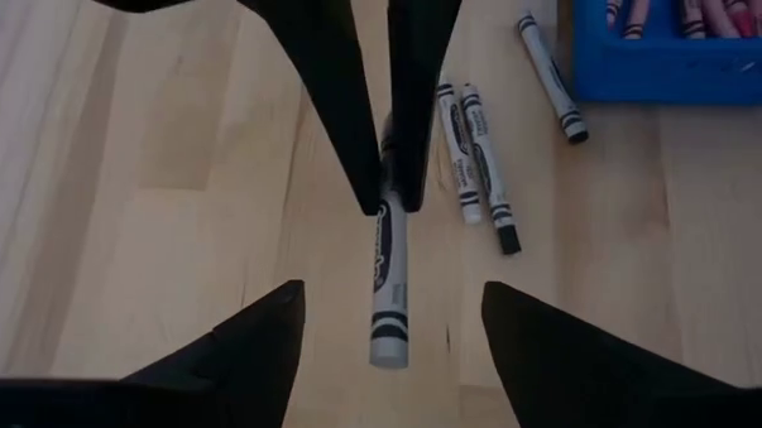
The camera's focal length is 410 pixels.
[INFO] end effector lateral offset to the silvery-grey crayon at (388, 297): 0.4cm to the left.
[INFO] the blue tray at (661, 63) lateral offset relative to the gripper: 10.8cm to the right.
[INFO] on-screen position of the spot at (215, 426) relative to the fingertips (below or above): Below.
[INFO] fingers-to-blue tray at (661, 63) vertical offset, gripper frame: 6.3cm up.
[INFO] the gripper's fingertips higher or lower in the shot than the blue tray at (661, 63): Lower.
